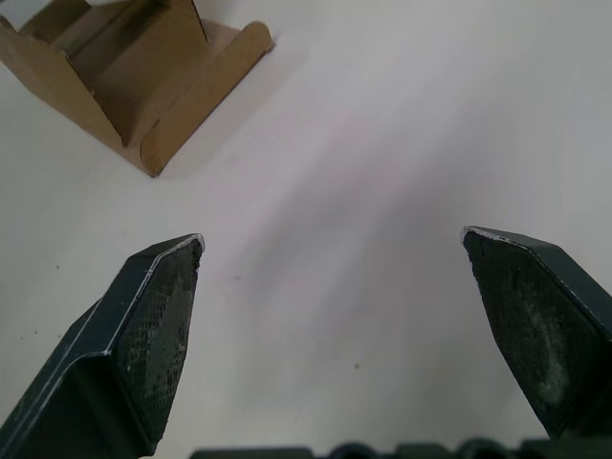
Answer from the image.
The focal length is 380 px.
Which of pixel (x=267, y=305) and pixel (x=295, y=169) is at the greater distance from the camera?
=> Pixel (x=295, y=169).
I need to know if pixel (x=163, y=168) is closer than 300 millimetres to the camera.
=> Yes.
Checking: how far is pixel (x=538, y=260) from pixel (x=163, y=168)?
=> 168 millimetres.
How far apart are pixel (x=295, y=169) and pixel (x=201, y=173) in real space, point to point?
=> 47 millimetres.
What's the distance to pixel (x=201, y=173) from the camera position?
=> 182 millimetres.
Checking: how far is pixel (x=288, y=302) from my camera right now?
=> 147 millimetres.
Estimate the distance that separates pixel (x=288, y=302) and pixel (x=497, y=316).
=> 79 millimetres.
